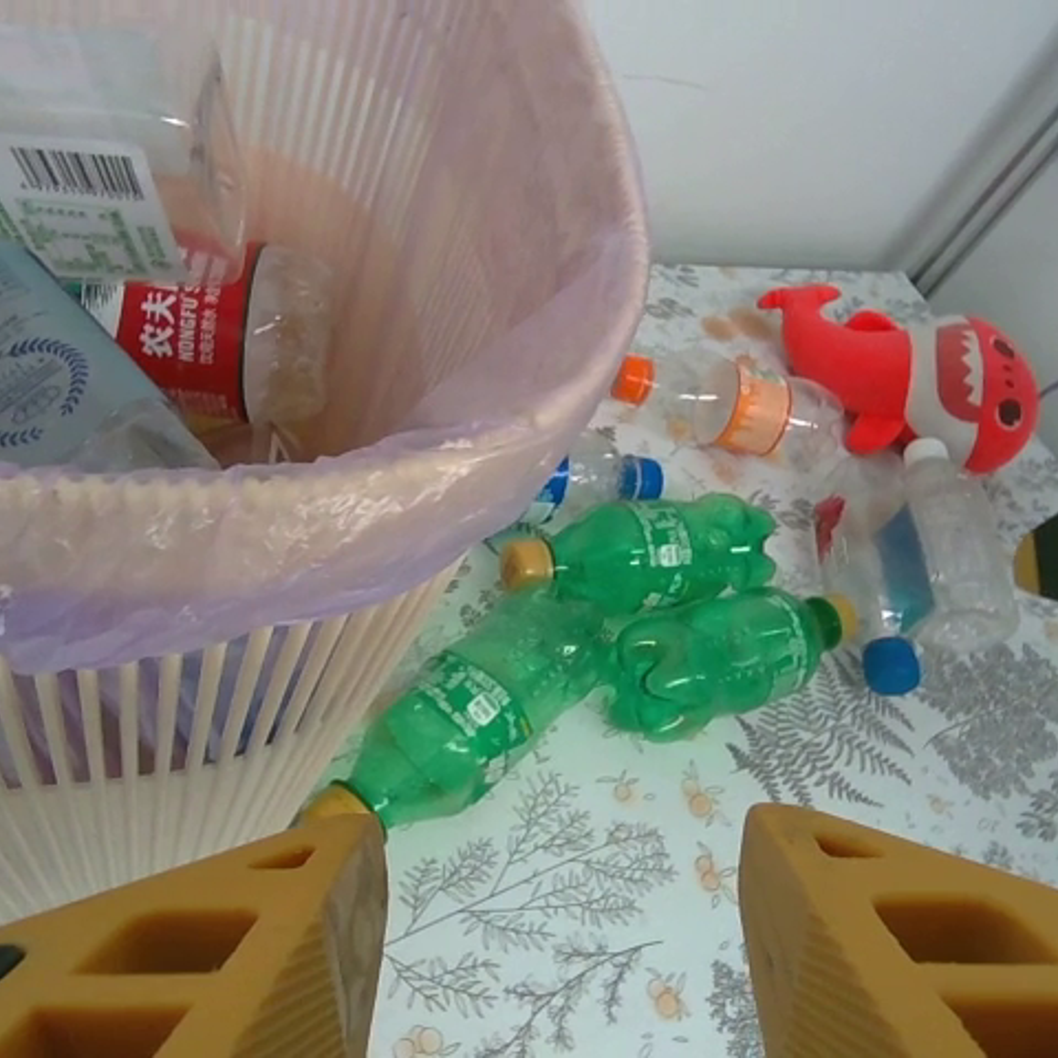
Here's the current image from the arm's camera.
To reach the green bottle located at (631, 556) starting at the white cap located at (924, 450), which would be the wrong way to move in the image, left or right?
A: right
B: left
Answer: A
A robot computes the horizontal offset from the white cap located at (924, 450) to the green bottle located at (631, 556) in image pixels, with x increasing rightward. Is that offset negative or positive?
A: negative
B: positive
Answer: A
